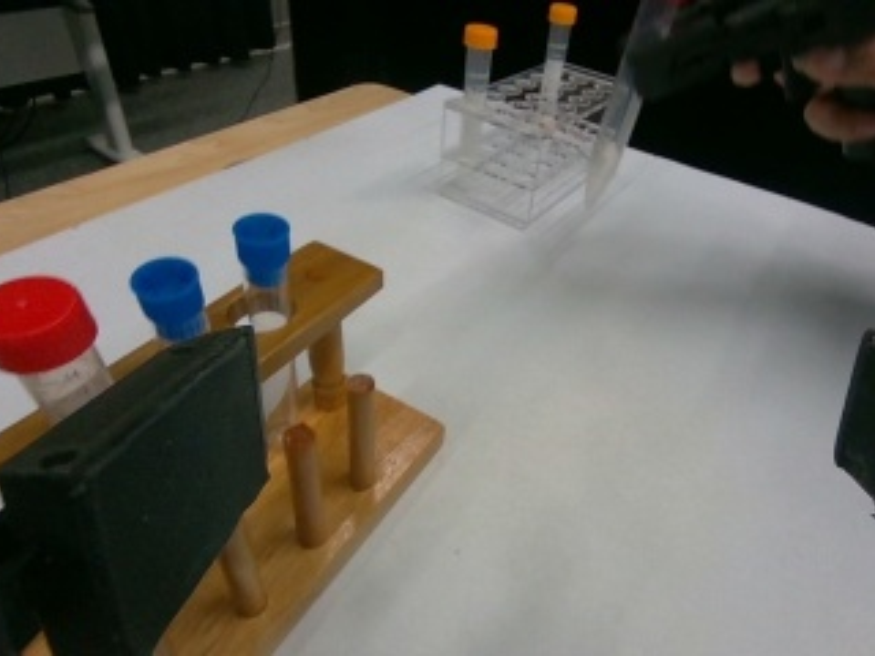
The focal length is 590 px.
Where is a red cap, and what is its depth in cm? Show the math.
Pixel: (28, 318)
Endpoints: (10, 282), (53, 368)
Apparent size = √((53 − 10)² + (368 − 282)²) = 96 px
Real size ≈ 2.1 cm
Distance from the camera = focal length × real size ÷ apparent size = 590 × 2.1 ÷ 96 = 12.9 cm
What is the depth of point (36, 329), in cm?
12.2
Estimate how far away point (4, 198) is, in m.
1.466
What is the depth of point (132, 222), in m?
0.383
